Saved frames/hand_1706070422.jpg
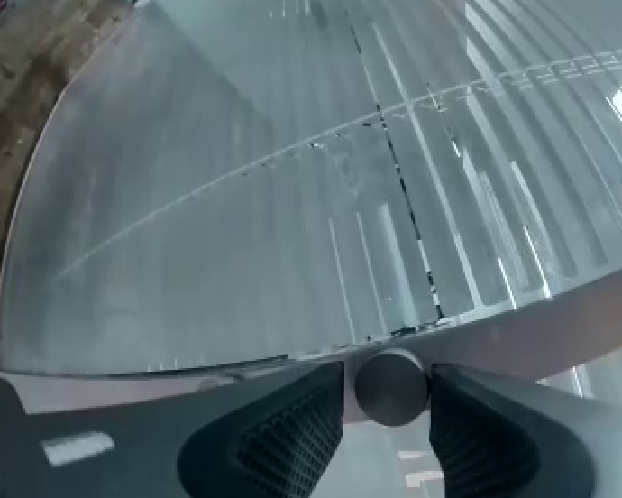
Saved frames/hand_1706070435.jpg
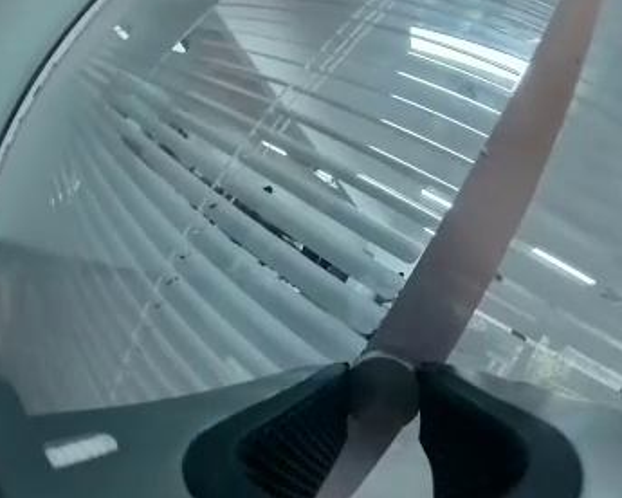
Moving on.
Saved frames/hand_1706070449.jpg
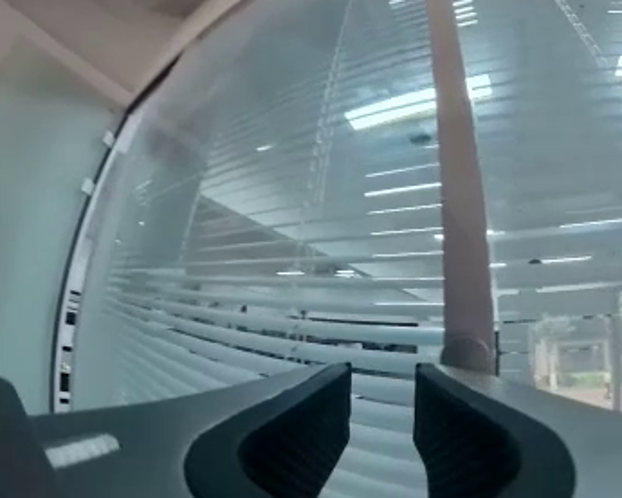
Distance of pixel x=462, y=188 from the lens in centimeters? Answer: 17.8
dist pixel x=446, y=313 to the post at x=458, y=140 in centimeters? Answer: 14.2
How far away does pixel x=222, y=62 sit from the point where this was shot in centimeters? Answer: 72.2
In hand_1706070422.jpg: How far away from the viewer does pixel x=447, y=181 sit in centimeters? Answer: 14.8
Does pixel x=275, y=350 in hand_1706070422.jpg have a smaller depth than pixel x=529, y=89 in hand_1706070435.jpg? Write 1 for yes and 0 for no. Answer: 0
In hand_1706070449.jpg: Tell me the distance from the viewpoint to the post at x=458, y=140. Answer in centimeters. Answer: 19.0
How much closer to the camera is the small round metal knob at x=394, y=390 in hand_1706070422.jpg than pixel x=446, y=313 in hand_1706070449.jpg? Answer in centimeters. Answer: 6.9
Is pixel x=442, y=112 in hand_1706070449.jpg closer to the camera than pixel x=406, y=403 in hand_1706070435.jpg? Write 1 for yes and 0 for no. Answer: 0
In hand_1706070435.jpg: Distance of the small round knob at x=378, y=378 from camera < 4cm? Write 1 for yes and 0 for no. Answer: 0
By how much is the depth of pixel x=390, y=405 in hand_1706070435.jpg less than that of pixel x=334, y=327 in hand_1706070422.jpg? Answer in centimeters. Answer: 6.5
